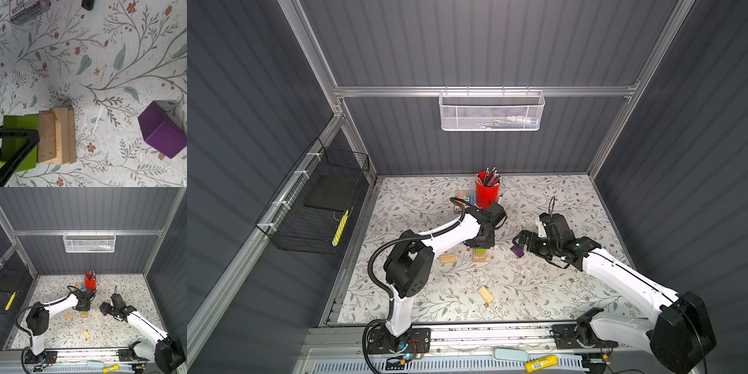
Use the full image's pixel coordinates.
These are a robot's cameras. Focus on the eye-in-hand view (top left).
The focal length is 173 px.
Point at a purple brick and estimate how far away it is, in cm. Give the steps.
Pixel: (163, 131)
Endpoints: (147, 143), (172, 120)
Size in pixels = sqrt((172 - 147)^2 + (143 - 120)^2) = 34 px
Physical size: about 3.3 cm
Distance from the camera = focal length * physical size / size in pixels = 173 * 3.3 / 34 = 16.8 cm
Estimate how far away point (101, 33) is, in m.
0.240
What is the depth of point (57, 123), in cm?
24.5
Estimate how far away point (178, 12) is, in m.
0.187
